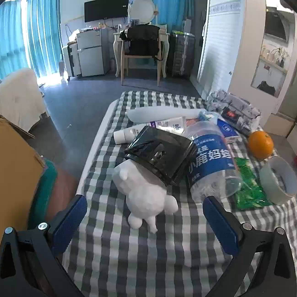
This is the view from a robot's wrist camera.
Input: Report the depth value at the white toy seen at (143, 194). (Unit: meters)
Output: about 0.120 m
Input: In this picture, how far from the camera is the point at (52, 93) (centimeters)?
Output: about 159.8 cm
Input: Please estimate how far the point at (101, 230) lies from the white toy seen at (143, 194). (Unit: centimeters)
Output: about 6.2 cm
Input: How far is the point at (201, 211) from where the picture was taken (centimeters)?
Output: about 14.0 cm
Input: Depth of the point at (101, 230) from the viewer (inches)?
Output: about 4.8 in
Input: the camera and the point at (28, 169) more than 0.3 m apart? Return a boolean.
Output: false
